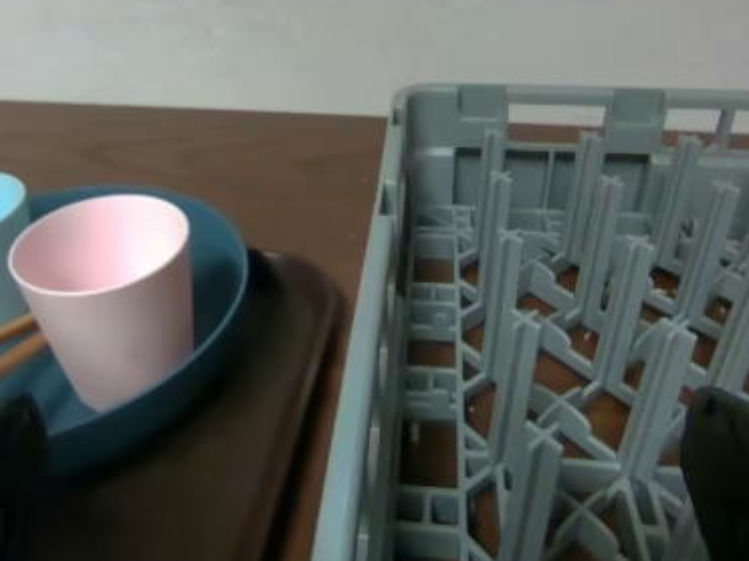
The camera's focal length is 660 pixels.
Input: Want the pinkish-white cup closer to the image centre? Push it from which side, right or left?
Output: Left
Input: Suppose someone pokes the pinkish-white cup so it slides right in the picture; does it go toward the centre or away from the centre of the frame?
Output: Toward the centre
